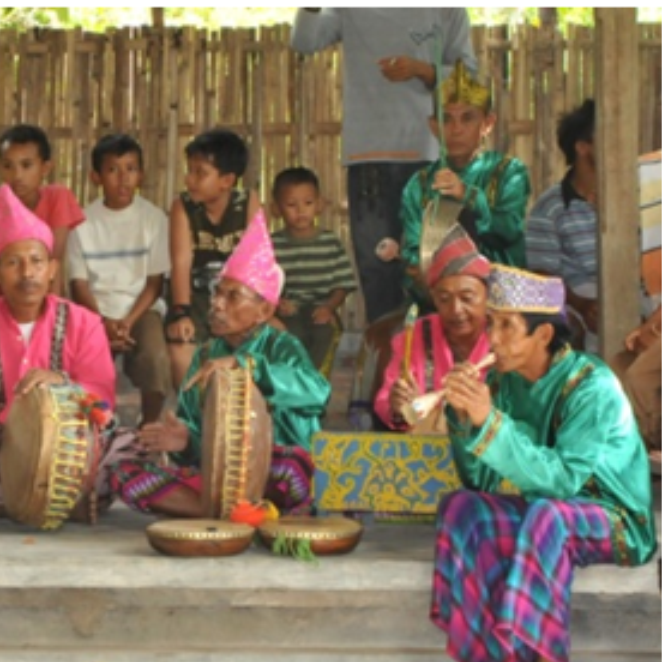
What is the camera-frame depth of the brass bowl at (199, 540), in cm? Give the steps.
Edges: (145, 534), (255, 534)
True size across the line of sight ≈ 34.9 cm
Size in pixels = 255 - 145 = 110 px
Focal length ≈ 2970 px
Depth = focal length * true size / size in pixels = 2970 * 34.9 / 110 = 942.3 cm
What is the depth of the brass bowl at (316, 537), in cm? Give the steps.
Edges: (257, 536), (362, 534)
True size across the line of sight ≈ 33.3 cm
Size in pixels = sqrt((362 - 257)^2 + (536 - 534)^2) = 105 px
Depth = focal length * true size / size in pixels = 2970 * 33.3 / 105 = 941.9 cm
